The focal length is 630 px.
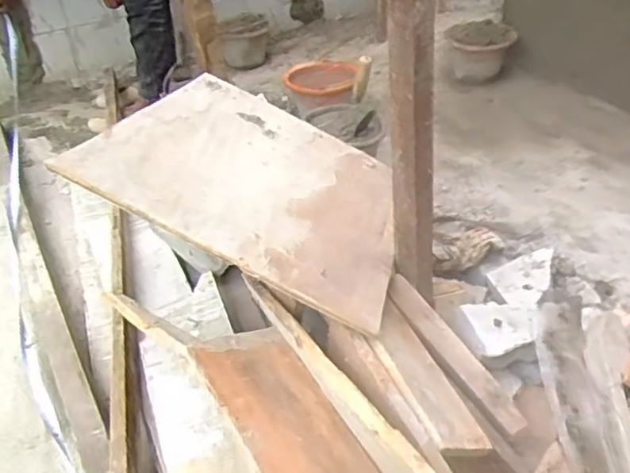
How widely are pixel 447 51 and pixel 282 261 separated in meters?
1.710

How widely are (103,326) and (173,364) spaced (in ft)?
1.028

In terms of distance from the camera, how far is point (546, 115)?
84.02 inches

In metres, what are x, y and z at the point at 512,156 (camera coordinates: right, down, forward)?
(0.604, -0.243, 1.930)

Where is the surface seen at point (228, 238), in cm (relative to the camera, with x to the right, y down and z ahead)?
(-12.5, 0.3, 90.7)

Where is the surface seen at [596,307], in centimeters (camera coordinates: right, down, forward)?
(58.4, 14.7, 131.3)

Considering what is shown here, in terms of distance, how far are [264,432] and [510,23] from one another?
2.021m

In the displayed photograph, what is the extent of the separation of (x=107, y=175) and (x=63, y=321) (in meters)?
0.533

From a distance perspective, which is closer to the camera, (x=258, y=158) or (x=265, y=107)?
(x=258, y=158)

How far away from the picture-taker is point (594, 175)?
180.4cm

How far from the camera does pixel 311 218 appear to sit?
108.1 cm

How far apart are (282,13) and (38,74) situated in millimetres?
1040

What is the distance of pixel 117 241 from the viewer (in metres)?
1.412

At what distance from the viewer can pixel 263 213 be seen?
1019 millimetres

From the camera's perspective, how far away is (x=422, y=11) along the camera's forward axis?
0.800 m

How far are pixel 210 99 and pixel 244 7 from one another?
5.150 feet

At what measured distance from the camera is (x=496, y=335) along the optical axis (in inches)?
42.72

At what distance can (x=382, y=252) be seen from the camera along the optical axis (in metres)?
1.096

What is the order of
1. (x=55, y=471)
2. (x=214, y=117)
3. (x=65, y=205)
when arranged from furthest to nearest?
(x=65, y=205)
(x=214, y=117)
(x=55, y=471)

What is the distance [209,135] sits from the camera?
118.2cm

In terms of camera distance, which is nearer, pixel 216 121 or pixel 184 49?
pixel 216 121

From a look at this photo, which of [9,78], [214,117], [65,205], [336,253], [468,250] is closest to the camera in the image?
[336,253]

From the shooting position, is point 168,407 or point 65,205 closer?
point 168,407
